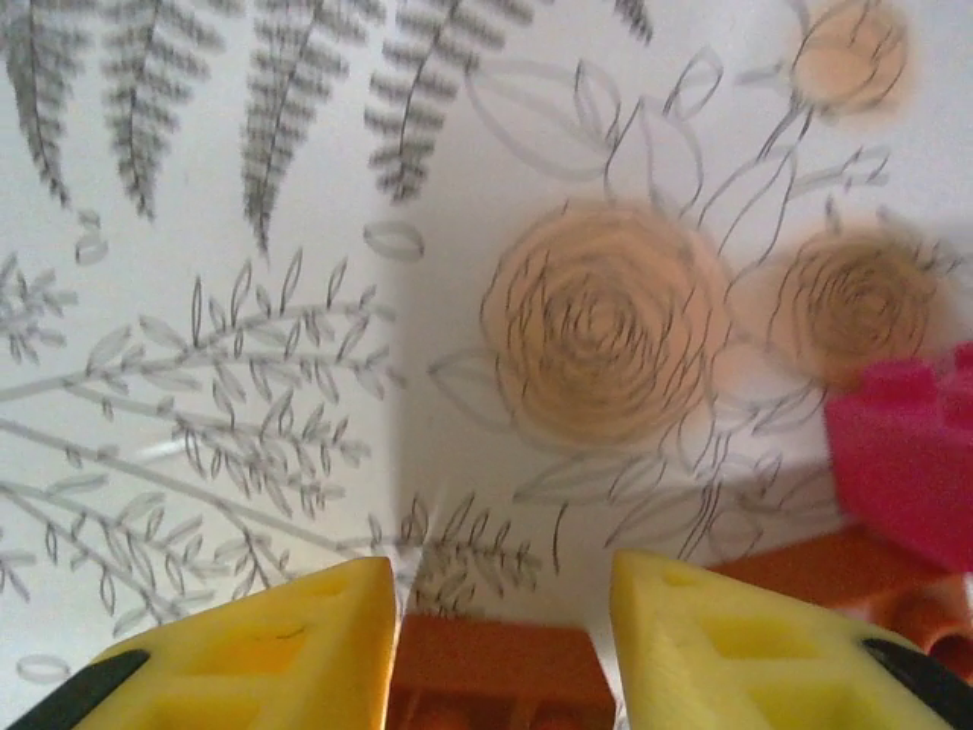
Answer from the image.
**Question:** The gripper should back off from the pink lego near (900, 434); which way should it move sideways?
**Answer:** Left

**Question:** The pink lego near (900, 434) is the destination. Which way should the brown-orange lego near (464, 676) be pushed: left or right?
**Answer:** Right

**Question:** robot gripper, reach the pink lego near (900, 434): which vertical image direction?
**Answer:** Up

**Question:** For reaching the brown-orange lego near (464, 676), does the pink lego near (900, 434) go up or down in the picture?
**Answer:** Down

